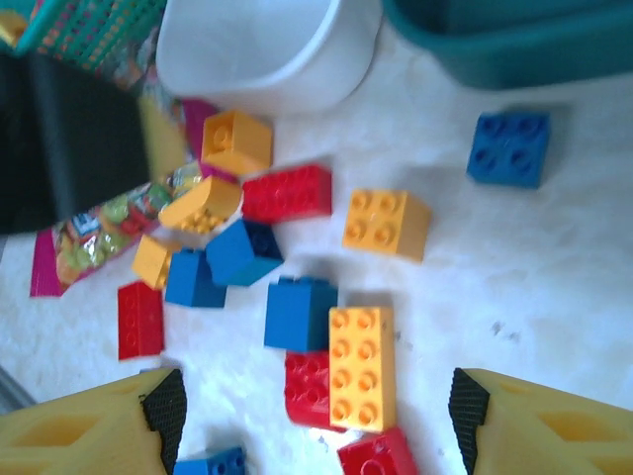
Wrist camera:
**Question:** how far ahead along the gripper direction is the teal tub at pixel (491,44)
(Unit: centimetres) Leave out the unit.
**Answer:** 10.1

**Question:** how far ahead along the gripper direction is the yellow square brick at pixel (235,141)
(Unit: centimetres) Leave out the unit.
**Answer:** 19.8

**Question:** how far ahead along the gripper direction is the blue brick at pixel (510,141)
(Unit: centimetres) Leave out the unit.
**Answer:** 11.8

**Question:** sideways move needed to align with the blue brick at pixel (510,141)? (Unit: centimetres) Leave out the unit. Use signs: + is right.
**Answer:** 9.3

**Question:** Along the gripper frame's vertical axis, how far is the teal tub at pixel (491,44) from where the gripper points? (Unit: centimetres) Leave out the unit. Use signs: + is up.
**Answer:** 7.6

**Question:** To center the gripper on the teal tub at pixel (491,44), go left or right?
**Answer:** right

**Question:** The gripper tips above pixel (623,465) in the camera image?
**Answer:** yes

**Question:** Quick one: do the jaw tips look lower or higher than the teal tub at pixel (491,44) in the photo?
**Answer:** lower

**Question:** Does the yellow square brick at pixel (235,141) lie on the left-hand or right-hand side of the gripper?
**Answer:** left

